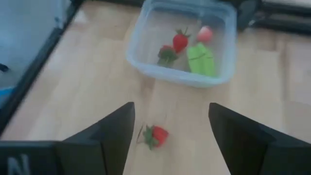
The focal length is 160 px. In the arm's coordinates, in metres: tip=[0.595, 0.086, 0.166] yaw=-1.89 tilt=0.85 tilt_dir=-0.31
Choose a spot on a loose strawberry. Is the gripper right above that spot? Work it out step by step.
Loose strawberry: pixel (155, 135)
Going straight down, the gripper lands at: (162, 146)
Offset right in the picture ≈ -0.011 m
Offset up in the picture ≈ 0.017 m
Picture right, in the arm's axes = (cos(yaw), sin(yaw)) = (cos(-1.89), sin(-1.89)) = (-0.314, -0.949)
Picture up, in the arm's axes = (-sin(yaw), cos(yaw)) = (0.949, -0.314)
Move = offset right · picture right + offset up · picture up = -0.011 · (-0.314, -0.949) + 0.017 · (0.949, -0.314) = (0.020, 0.005) m
Target = tip + move = (0.595, 0.086) + (0.020, 0.005) = (0.615, 0.091) m
Distance to move = √(0.020² + 0.005²) = 0.021 m
Lined up (within 0.02 m)? 0.021 ≥ 0.02, so no
